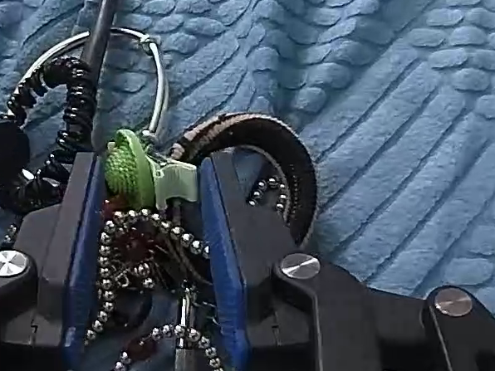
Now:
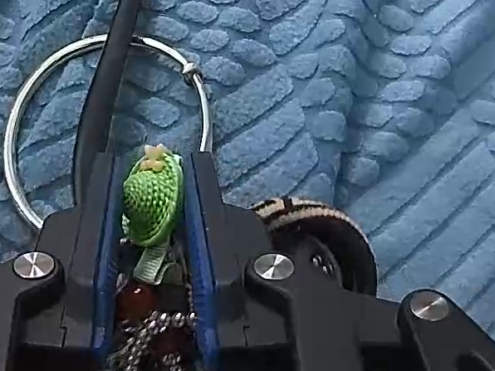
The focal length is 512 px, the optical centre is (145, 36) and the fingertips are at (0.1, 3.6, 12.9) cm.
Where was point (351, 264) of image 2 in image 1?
[291, 166]
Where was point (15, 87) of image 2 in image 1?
[15, 85]
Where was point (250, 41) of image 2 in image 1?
[201, 18]
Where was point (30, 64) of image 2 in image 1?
[27, 66]
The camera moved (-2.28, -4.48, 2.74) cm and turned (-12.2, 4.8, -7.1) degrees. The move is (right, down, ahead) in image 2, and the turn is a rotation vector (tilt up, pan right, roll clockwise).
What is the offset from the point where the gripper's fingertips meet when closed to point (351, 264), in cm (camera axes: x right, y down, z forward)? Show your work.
In image 1: (291, 166)
Lens distortion: too large to triangulate
Depth ≈ 10.9 cm
Right of the camera ≈ 5.0 cm
Down from the camera ≈ 5.6 cm
Offset = (right, down, depth) − fingertips = (5.0, 5.6, 10.9) − (0.1, 3.6, 12.9) = (4.9, 2.0, -2.0) cm
Between the fingers? maybe
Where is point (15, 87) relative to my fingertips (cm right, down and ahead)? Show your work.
In image 1: (15, 85)
Lens distortion: small
Corrected for the turn = (15, 85) rotated by (12.2, -4.8, 7.1) degrees = (-31, -44)
Parallax in y = -44 − 87 = -131 px
Pixels from centre = -44 − 36 = -80 px
Depth = (focal length × move down − pixels from centre × move ahead) ÷ parallax = (512 × (-4.48) − (-80) × 2.74) ÷ (-131) = (-2293.76 − (-219.2)) ÷ (-131) = -2074.56 ÷ (-131) = 15.8 cm
Right of the camera = (x − centre x) × depth ÷ focal length = (15 − 145) × 15.8 ÷ 512 = -4.0 cm
Down from the camera = (y − centre y) × depth ÷ focal length = (87 − 36) × 15.8 ÷ 512 = 1.6 cm
Offset = (right, down, depth) − fingertips = (-4.0, 1.6, 15.8) − (0.1, 3.6, 12.9) = (-4.1, -2.0, 2.9) cm
Between the fingers? no
